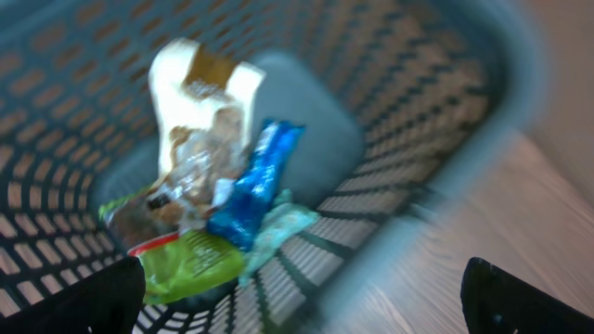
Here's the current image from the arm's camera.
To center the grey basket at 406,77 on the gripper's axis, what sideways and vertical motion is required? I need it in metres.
I'd say 0.119 meters right and 0.017 meters up.
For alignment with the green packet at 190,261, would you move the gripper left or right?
Hmm, left.
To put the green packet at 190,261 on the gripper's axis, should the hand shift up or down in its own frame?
To aim directly at the green packet at 190,261, the end effector must shift, in its own frame, down.
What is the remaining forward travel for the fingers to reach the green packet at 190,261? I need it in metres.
I'd say 0.182 meters.
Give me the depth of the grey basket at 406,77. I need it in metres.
The camera is 0.329 meters from the grey basket at 406,77.
